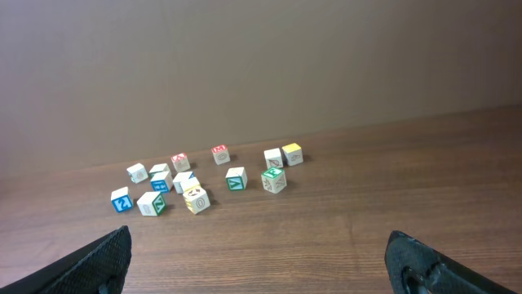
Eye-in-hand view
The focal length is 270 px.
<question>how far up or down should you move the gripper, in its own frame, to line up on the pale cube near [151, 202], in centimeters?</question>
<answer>The gripper should go 19 cm down.</answer>
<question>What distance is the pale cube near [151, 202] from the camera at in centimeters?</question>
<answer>Around 43 cm.</answer>
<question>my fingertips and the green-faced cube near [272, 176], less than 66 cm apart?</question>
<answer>yep</answer>
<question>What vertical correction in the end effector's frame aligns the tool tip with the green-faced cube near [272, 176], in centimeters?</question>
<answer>Move the gripper 15 cm down.</answer>
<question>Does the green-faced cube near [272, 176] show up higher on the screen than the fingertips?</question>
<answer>Yep.</answer>
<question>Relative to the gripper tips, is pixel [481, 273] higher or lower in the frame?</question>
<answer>In the frame, pixel [481, 273] appears lower than the gripper tips.</answer>
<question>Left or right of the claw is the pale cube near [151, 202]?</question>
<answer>Should be left.</answer>
